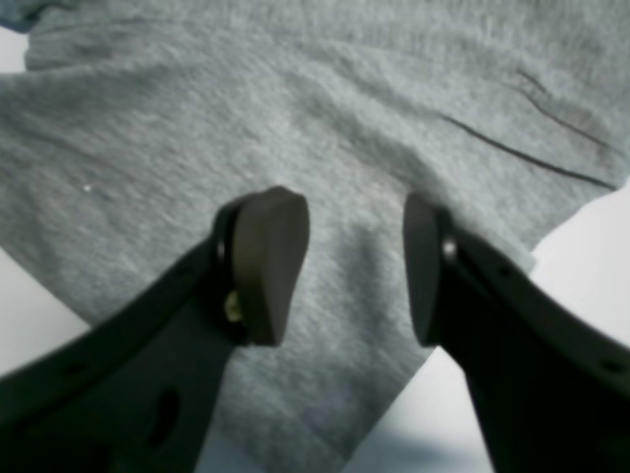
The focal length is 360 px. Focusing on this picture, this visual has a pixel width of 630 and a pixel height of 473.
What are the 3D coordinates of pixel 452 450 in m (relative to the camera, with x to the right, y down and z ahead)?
(0.061, 0.094, 0.153)

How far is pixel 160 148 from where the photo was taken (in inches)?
5.41

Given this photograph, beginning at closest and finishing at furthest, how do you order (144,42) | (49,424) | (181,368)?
(49,424)
(181,368)
(144,42)

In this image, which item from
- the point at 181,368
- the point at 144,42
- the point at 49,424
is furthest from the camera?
the point at 144,42

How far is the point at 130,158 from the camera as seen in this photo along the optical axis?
0.14 meters

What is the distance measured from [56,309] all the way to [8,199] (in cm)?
4.1

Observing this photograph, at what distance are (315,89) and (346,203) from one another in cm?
4.7

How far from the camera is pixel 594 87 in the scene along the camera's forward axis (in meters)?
0.16

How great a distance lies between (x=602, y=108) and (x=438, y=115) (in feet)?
0.27

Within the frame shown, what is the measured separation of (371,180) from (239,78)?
64 mm

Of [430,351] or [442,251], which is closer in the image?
[442,251]

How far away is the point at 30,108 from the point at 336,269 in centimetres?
12.1

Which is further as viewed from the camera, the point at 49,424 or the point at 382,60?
the point at 382,60

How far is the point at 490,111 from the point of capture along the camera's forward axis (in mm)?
151

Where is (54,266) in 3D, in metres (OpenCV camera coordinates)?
(-0.091, 0.010, 0.134)

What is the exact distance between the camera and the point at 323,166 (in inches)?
5.66

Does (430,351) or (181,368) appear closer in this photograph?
(181,368)

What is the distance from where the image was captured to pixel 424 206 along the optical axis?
90mm

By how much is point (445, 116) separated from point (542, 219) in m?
0.07

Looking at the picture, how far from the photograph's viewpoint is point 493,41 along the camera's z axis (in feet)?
0.49

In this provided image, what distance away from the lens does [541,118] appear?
0.505 feet

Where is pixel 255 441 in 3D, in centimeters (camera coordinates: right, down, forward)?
(-2.2, 7.9, 14.1)

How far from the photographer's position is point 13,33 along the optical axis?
0.434ft
